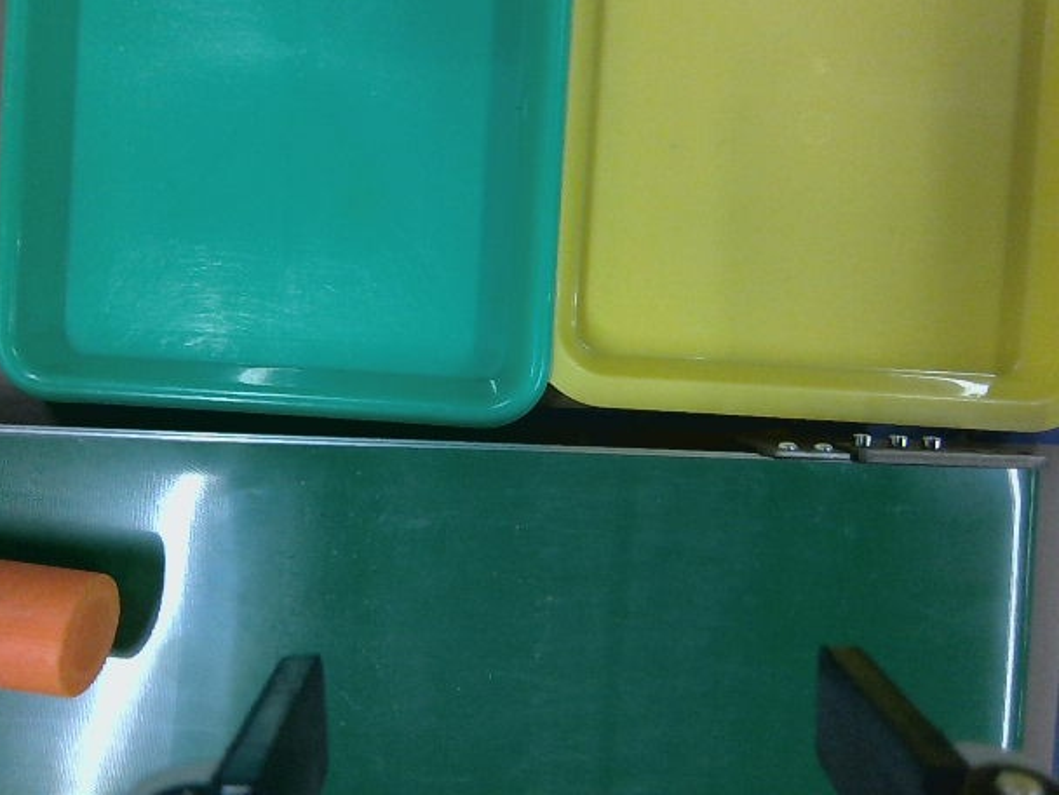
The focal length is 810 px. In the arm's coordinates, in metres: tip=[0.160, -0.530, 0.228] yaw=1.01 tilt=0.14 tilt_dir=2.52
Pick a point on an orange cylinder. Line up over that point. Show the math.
Orange cylinder: at (32, 628)
Where the gripper would land: (534, 532)
Gap right in the picture ≈ -0.184 m
Gap up in the picture ≈ -0.026 m
Picture right, in the arm's axes = (cos(yaw), sin(yaw)) = (cos(1.01), sin(1.01)) = (0.532, 0.847)
Picture up, in the arm's axes = (-sin(yaw), cos(yaw)) = (-0.847, 0.532)
Move = gap right · picture right + gap up · picture up = -0.184 · (0.532, 0.847) + (-0.026) · (-0.847, 0.532) = (-0.076, -0.170) m
Goal = tip + move = (0.160, -0.530) + (-0.076, -0.170) = (0.084, -0.700) m
Length of the move = √((-0.076)² + (-0.170)²) = 0.186 m
Lined up before moving (within 0.02 m)? 0.186 ≥ 0.02, so no
